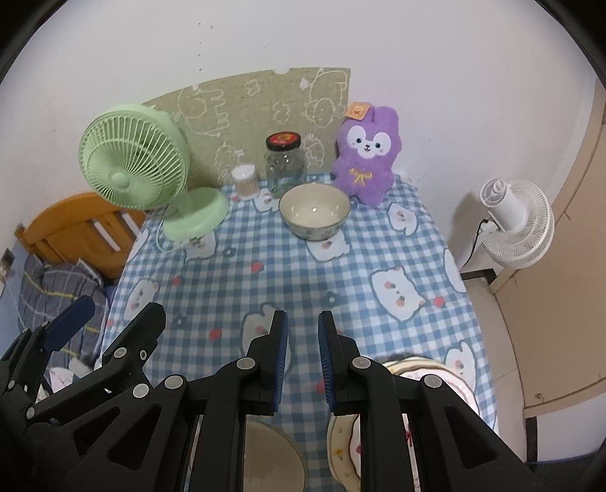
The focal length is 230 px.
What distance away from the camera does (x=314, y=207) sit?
0.45 metres

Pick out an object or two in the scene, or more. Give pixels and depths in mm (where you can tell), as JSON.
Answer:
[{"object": "glass jar", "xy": [285, 165]}, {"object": "purple toy", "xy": [366, 159], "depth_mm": 425}, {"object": "stacked plates", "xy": [451, 379]}]

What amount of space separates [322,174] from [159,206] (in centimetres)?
39.1

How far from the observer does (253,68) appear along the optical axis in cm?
34.0

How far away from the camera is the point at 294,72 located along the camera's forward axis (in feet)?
1.17

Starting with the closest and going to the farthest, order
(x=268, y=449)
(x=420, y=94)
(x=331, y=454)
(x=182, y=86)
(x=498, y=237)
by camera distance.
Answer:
(x=268, y=449) → (x=331, y=454) → (x=182, y=86) → (x=420, y=94) → (x=498, y=237)

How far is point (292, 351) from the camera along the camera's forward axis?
1.058ft

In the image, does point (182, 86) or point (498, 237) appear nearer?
point (182, 86)

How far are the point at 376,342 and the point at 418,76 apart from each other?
0.55 m

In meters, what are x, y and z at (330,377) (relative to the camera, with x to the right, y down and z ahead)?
(0.010, 0.041, 0.074)

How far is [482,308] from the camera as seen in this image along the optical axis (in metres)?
1.04

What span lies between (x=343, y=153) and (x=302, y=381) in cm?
43.0

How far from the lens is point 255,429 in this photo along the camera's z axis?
18.7 cm

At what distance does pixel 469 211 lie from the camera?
2.286ft

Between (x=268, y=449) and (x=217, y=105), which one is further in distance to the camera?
(x=217, y=105)

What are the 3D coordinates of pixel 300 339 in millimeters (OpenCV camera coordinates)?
(-1, 118, 333)

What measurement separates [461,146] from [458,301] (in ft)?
1.48

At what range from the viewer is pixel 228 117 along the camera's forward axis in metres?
0.42
